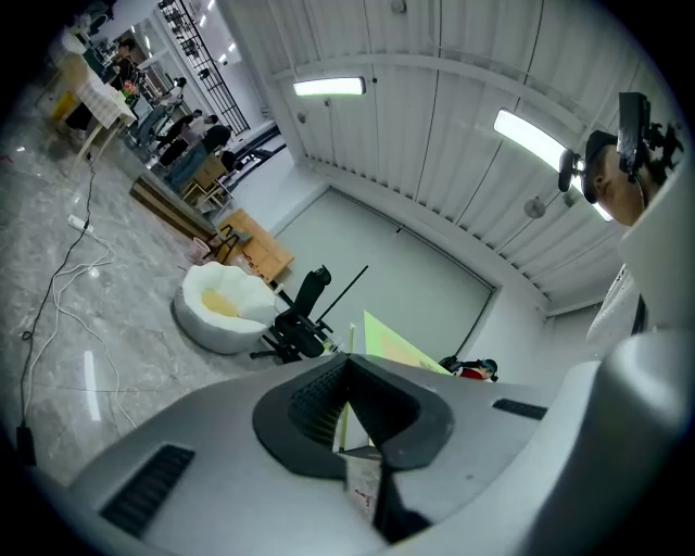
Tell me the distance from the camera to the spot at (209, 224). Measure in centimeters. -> About 243 centimeters
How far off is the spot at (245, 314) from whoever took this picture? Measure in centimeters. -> About 117 centimeters
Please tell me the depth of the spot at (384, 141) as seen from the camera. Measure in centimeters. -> About 169 centimeters
